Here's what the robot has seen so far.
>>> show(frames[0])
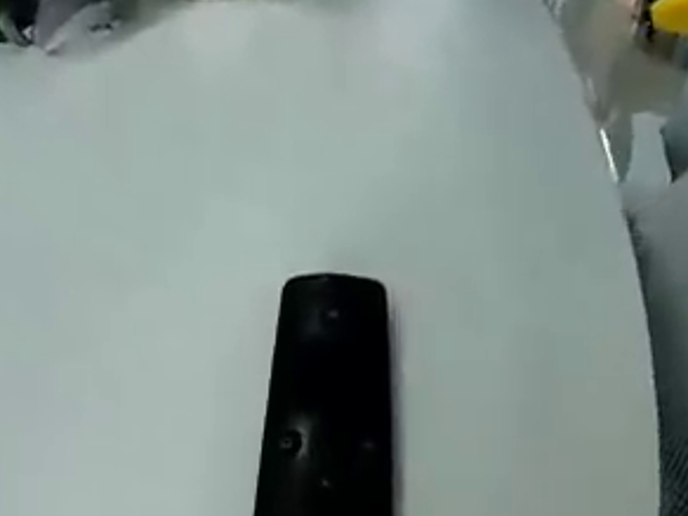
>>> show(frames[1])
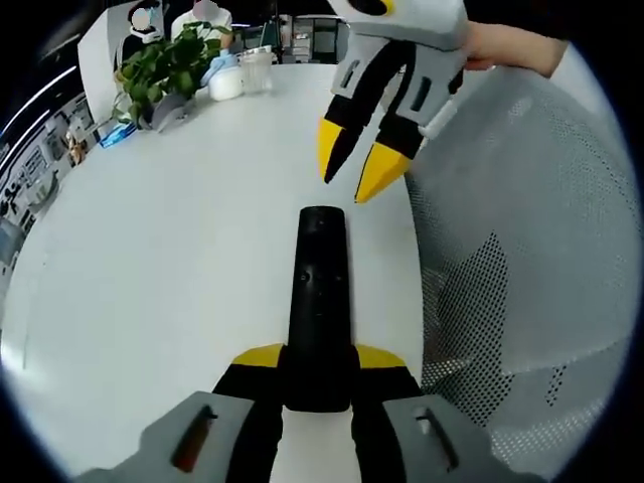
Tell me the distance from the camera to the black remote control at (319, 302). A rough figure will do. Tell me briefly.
5 in from the camera.
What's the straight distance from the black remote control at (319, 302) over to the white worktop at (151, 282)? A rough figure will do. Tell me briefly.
roughly 6 in
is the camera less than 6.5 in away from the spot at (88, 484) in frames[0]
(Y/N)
Y
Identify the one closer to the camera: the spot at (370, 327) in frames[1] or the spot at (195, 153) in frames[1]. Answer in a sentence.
The spot at (370, 327) in frames[1] is closer.
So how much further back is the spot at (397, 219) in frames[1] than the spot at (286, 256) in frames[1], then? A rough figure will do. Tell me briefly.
Just about 1 in.
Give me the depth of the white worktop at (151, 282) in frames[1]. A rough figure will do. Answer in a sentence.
It's 6 in away.
